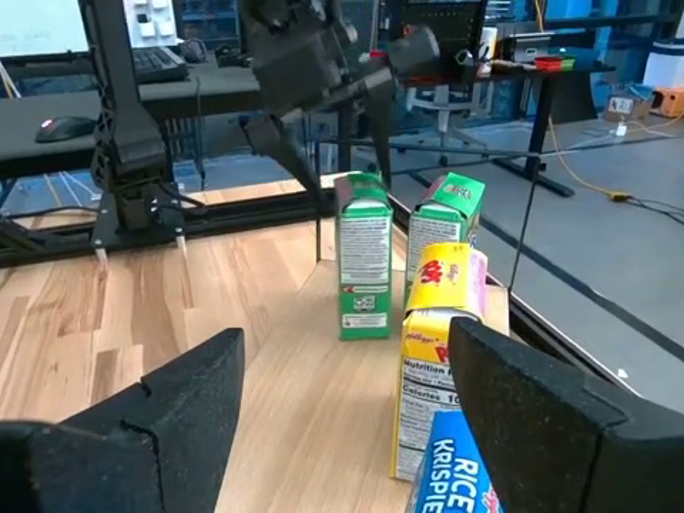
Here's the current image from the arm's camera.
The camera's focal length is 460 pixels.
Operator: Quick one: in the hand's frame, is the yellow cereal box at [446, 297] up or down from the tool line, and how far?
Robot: down: 1.6 in
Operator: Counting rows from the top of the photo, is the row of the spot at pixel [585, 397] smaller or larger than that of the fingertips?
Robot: larger
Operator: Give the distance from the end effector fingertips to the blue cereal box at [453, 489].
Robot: around 2.6 in
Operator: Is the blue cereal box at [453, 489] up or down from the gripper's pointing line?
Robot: down
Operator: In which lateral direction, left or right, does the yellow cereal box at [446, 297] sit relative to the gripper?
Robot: right
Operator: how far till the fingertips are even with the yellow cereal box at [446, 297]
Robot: around 4.2 in
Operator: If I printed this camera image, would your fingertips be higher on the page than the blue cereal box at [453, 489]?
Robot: yes
